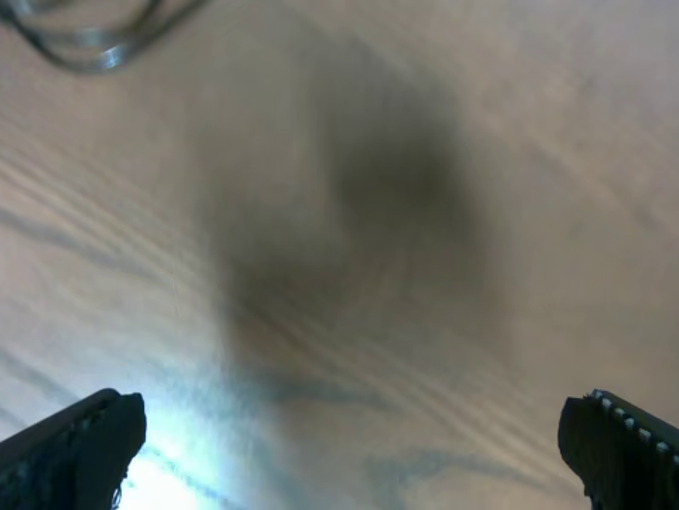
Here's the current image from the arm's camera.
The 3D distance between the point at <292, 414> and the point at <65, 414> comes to 6.6 inches.
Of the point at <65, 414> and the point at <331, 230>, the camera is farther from the point at <331, 230>.
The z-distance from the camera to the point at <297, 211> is 10.1 inches.
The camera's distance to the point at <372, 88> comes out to 11.0 inches.
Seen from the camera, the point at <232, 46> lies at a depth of 10.6 inches.
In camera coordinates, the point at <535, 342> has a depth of 10.4 inches.
